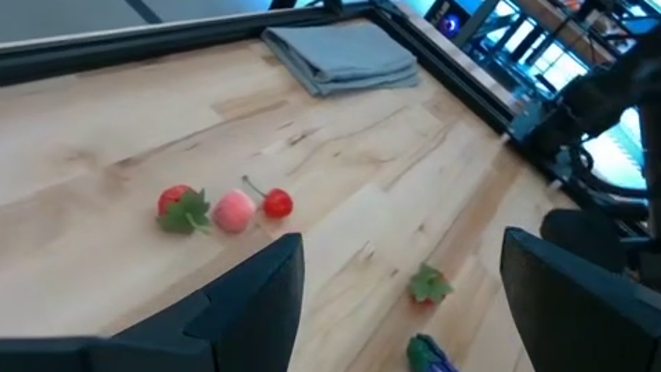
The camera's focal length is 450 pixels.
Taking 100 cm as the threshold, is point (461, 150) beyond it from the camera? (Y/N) N
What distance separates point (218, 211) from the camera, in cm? roughly 34.6 cm
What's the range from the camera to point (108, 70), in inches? roughly 15.9 in
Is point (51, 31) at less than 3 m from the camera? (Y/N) Y
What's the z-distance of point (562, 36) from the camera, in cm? roughly 176.9 cm
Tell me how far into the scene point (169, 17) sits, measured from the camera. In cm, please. roughly 193.4 cm
